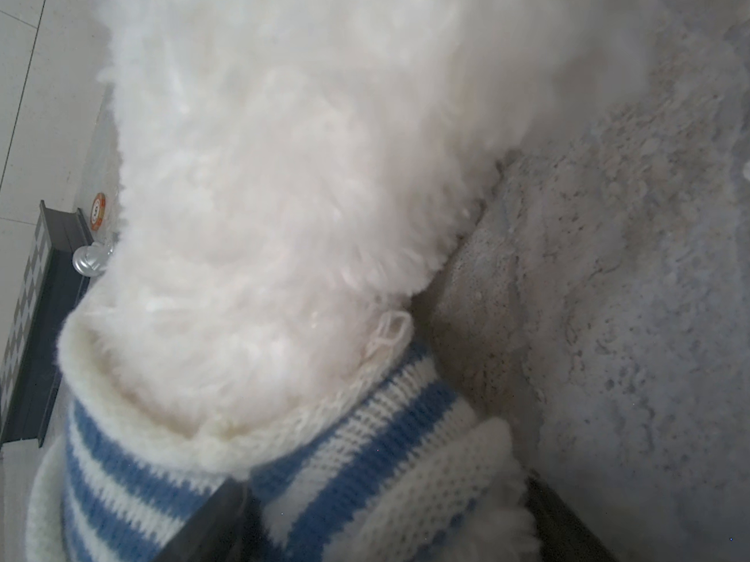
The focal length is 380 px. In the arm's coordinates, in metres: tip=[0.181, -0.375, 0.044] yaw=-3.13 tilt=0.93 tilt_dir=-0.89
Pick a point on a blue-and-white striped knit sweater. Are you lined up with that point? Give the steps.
Blue-and-white striped knit sweater: pixel (367, 496)
Where the gripper would land if lowered straight down: (377, 489)
Offset right in the image ≈ 0.014 m, after correcting for the viewing angle (in raw pixels, the point is left of the landing spot)
Offset up in the image ≈ 0.006 m
Image right, in the arm's axes = (cos(yaw), sin(yaw)) = (cos(-3.13), sin(-3.13)) = (-1.000, -0.012)
Image up, in the arm's axes = (-sin(yaw), cos(yaw)) = (0.012, -1.000)
Move = offset right × image right + offset up × image up = 0.014 × (-1.000, -0.012) + 0.006 × (0.012, -1.000) = (-0.014, -0.006) m
New position = tip + move = (0.181, -0.375) + (-0.014, -0.006) = (0.167, -0.381) m
Length of the move = √((-0.014)² + (-0.006)²) = 0.015 m
Lined up (within 0.02 m)? 0.015 < 0.02, so yes
